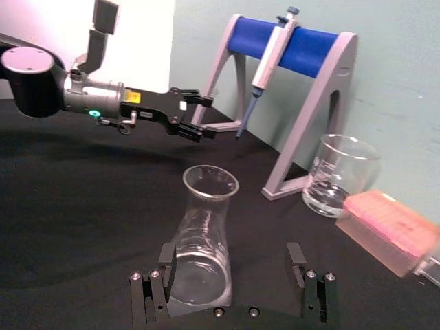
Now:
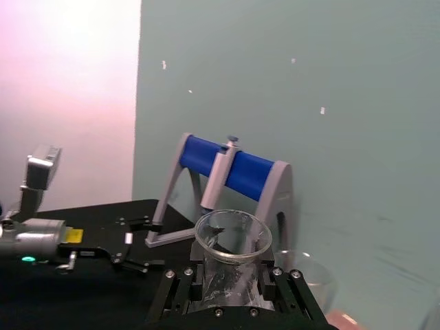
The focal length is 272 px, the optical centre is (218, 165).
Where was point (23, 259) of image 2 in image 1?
[89, 113]
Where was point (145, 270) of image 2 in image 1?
[200, 133]
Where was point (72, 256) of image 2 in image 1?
[133, 114]
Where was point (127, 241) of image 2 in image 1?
[182, 108]
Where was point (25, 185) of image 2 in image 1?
[94, 28]
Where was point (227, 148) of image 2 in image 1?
[287, 21]
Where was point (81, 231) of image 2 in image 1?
[139, 94]
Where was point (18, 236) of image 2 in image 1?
[85, 89]
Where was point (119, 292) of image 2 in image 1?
[170, 162]
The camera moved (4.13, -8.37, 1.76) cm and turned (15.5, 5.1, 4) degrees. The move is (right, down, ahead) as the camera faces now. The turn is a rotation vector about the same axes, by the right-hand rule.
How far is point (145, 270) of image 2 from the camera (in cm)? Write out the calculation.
Match in image 1: (200, 133)
Lens distortion: small
Without the rotation = (200, 133) rotated by (-15.5, -5.1, -4) degrees = (176, 209)
Parallax in y = 209 − 270 = -61 px
Pixels from centre = 209 − 165 = 44 px
Depth = (focal length × move down − pixels from centre × move ahead) / parallax = (272 × (-8.37) − 44 × 1.76) / (-61) = (-2276.64 − 77.44) / (-61) = -2354.08 / (-61) = 38.6 cm
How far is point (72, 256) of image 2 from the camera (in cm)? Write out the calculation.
Match in image 1: (133, 114)
Lens distortion: small
Without the rotation = (133, 114) rotated by (-15.5, -5.1, -4) degrees = (106, 195)
Parallax in y = 195 − 256 = -61 px
Pixels from centre = 195 − 165 = 30 px
Depth = (focal length × move down − pixels from centre × move ahead) / parallax = (272 × (-8.37) − 30 × 1.76) / (-61) = (-2276.64 − 52.8) / (-61) = -2329.44 / (-61) = 38.2 cm
